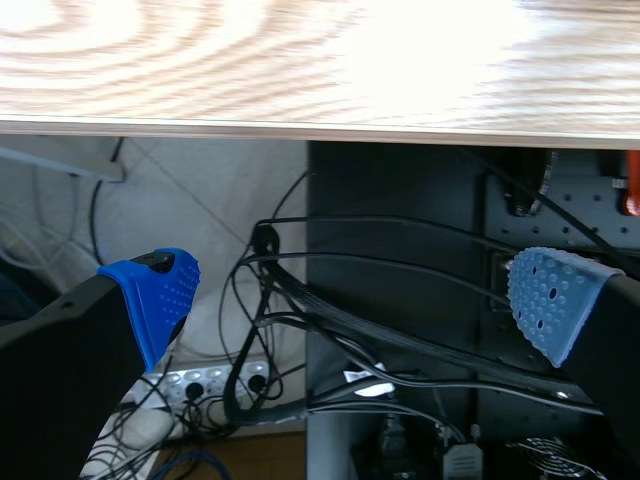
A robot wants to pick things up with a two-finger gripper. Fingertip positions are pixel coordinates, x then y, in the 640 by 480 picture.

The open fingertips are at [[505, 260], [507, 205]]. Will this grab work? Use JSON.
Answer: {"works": false, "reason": "misses"}

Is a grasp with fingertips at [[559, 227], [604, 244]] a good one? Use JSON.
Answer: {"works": false, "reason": "finger_hits_object"}

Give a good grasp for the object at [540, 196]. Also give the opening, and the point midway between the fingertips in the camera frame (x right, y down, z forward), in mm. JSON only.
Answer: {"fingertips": [[562, 266], [579, 162]], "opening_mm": 69, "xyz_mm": [163, -22, 257]}

